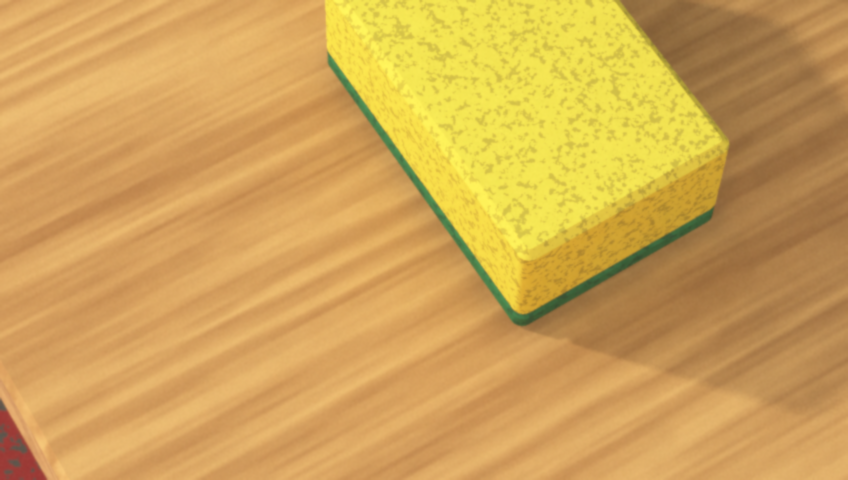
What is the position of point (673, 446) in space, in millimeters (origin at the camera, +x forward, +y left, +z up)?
(621, -60, -49)

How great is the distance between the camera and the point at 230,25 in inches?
26.53

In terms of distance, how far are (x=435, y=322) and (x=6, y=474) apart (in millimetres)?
884

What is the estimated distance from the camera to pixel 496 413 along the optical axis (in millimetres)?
625

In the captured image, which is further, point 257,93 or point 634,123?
point 257,93

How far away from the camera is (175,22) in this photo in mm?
674

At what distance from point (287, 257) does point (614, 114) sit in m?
0.089

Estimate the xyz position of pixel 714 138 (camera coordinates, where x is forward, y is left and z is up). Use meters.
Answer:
(0.616, -0.069, 0.024)

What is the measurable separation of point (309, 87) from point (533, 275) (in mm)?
91

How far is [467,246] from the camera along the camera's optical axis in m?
0.639

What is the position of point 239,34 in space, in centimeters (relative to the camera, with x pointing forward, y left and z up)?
(67.3, 4.8, 5.3)

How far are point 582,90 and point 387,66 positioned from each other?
0.047 metres

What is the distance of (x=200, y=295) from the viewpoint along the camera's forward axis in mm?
638

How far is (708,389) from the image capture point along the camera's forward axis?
0.628 metres

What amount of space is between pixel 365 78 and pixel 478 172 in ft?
0.160

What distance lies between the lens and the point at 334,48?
655 millimetres

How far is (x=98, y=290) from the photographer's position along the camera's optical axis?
63.8cm

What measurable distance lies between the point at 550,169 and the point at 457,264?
4.4 centimetres

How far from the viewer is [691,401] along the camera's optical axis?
62.7 centimetres
